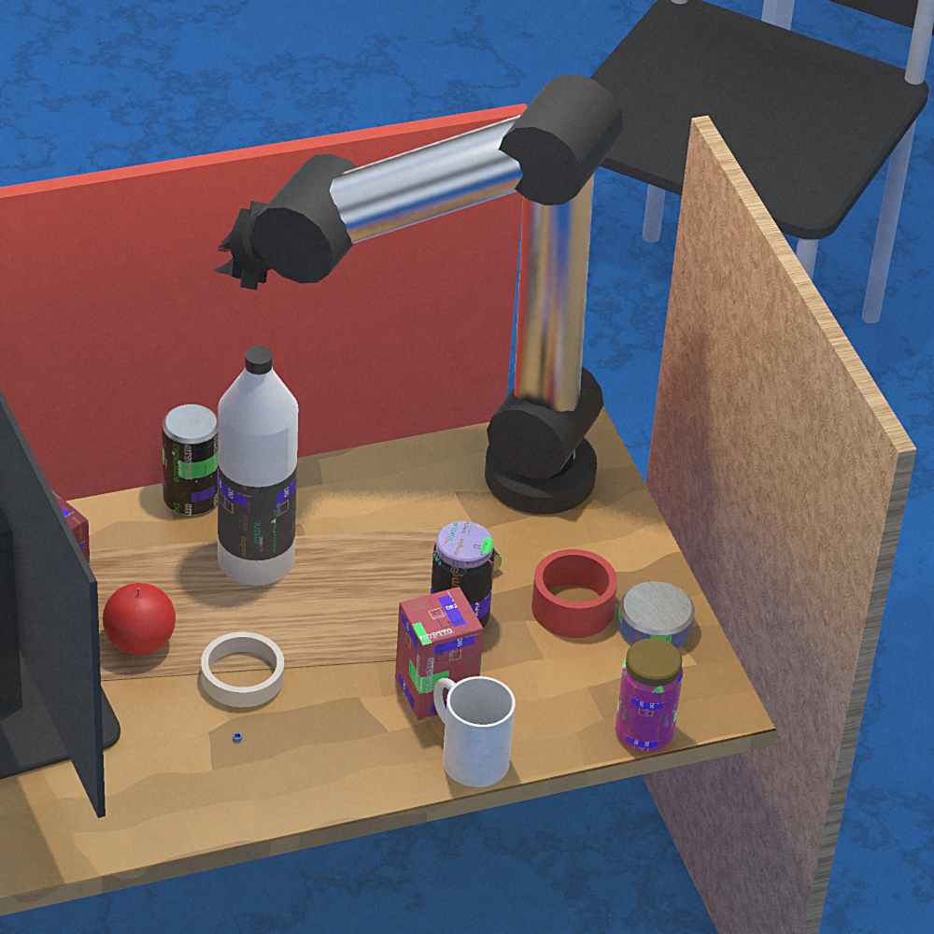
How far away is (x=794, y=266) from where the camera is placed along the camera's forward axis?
11.531ft

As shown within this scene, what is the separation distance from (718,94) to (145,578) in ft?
4.605

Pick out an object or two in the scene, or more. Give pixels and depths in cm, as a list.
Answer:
- can (656, 614): 363.9 cm

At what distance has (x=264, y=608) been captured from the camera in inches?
144.09

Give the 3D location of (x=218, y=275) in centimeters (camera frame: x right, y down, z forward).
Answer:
(-31.2, -24.0, 406.0)

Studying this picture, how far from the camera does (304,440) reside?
4304 millimetres

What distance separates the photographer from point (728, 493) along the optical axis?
381.1 centimetres

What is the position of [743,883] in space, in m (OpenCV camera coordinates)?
(0.343, 0.516, 4.012)

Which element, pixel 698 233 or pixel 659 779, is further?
pixel 659 779

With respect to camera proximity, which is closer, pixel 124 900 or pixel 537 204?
pixel 537 204

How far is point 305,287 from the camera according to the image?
412.1 centimetres

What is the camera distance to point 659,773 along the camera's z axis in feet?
13.959

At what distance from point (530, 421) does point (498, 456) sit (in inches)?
3.11

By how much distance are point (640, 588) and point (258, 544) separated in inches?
17.12

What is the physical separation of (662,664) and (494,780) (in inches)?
8.67

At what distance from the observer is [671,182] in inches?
178.75

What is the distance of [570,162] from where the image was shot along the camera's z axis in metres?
3.446

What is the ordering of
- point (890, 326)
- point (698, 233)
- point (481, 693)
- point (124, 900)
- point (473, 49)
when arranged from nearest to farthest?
point (481, 693), point (698, 233), point (124, 900), point (890, 326), point (473, 49)
